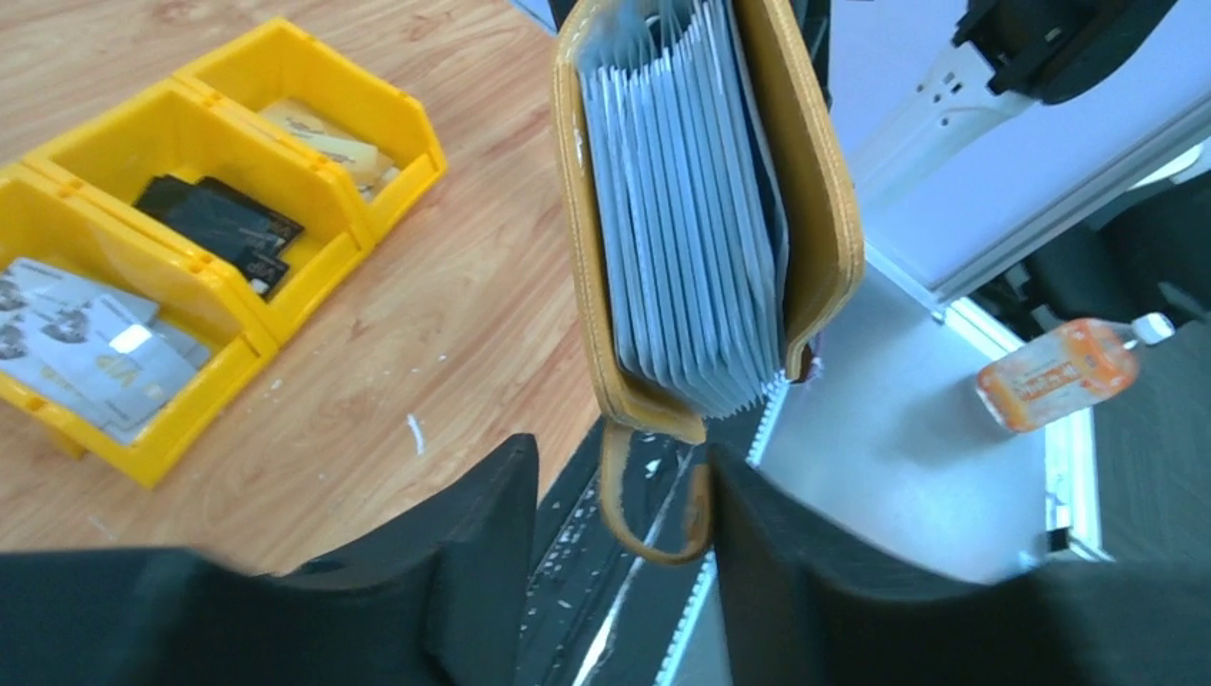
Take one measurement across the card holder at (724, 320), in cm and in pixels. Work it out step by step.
Real size ≈ 4.0 cm
Edges: (577, 288), (862, 253)
Size in the image = √((862 - 577)² + (288 - 253)²) = 287 px
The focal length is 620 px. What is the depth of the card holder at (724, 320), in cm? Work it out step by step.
Depth = focal length × real size / size in the image = 620 × 4.0 / 287 = 8.6 cm
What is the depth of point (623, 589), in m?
0.482
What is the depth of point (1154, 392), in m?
2.778
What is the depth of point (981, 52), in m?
0.416
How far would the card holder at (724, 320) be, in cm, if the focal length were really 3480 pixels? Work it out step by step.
Depth = focal length × real size / size in the image = 3480 × 4.0 / 287 = 48.5 cm
